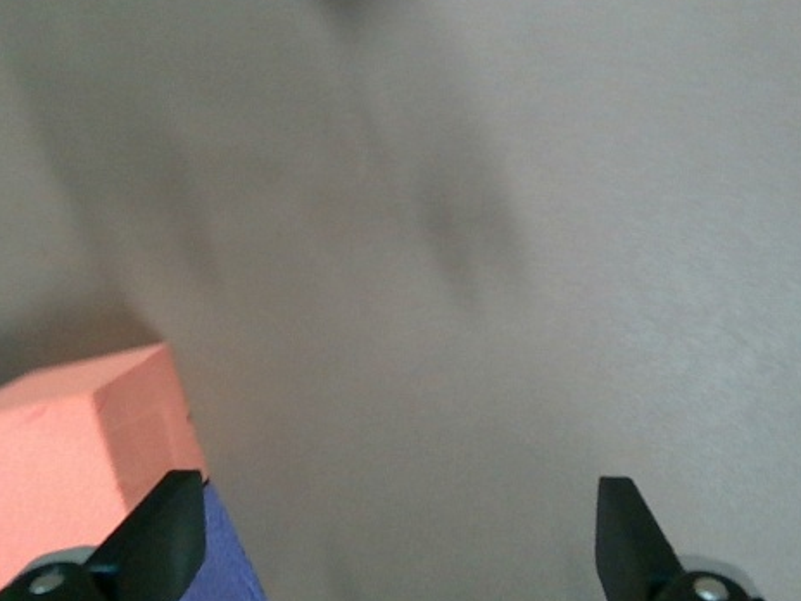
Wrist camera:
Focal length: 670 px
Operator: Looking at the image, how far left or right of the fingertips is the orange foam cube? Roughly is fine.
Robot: Left by 0.11 m
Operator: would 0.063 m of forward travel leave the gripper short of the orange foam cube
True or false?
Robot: False
